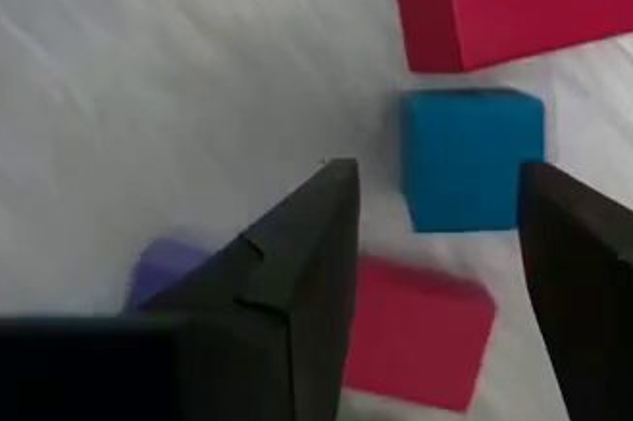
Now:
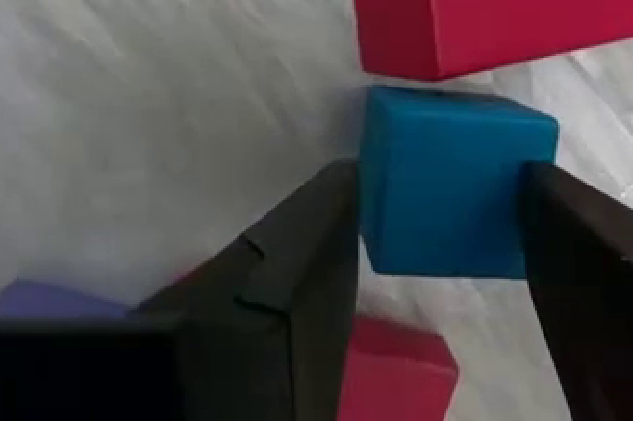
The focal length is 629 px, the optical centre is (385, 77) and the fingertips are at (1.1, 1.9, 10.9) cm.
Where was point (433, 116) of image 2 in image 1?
[452, 111]
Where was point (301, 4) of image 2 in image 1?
[359, 21]
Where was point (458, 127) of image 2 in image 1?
[474, 117]
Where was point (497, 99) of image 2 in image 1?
[507, 91]
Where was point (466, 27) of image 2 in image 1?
[485, 31]
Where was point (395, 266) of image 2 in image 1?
[432, 226]
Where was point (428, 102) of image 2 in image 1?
[447, 101]
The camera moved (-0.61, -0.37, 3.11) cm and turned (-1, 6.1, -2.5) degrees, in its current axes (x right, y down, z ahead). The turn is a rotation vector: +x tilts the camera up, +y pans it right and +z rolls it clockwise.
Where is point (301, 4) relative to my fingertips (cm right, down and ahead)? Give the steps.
Same point in image 1: (359, 21)
Lens distortion: small
With the camera's turn undone = (359, 21) rotated by (1, -6.1, 2.5) degrees = (294, 7)
Shift in x = 294 - 301 = -7 px, too small to triangulate
Depth by eye ≈ 12.3 cm
Right of the camera = (x - centre x) × depth / focal length = (301 - 385) × 12.3 / 629 = -1.6 cm
Down from the camera = (y - centre y) × depth / focal length = (4 - 77) × 12.3 / 629 = -1.4 cm
From the fingertips = (right, down, depth) - fingertips = (-1.6, -1.4, 12.3) - (1.1, 1.9, 10.9) = (-2.7, -3.3, 1.4) cm
Between the fingers? no
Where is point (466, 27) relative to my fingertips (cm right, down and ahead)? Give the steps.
Same point in image 1: (485, 31)
Lens distortion: small
With the camera's turn undone = (485, 31) rotated by (1, -6.1, 2.5) degrees = (419, 23)
Shift in x = 419 - 466 = -47 px
Pixels from centre = 419 - 385 = 34 px
Depth = (focal length × move right - pixels from centre × move ahead) / shift = (629 × (-0.61) - 34 × 3.11) / (-47) = (-383.69 - 105.74) / (-47) = -489.43 / (-47) = 10.4 cm
Right of the camera = (x - centre x) × depth / focal length = (466 - 385) × 10.4 / 629 = 1.3 cm
Down from the camera = (y - centre y) × depth / focal length = (27 - 77) × 10.4 / 629 = -0.8 cm
From the fingertips = (right, down, depth) - fingertips = (1.3, -0.8, 10.4) - (1.1, 1.9, 10.9) = (0.2, -2.7, -0.5) cm
Between the fingers? no
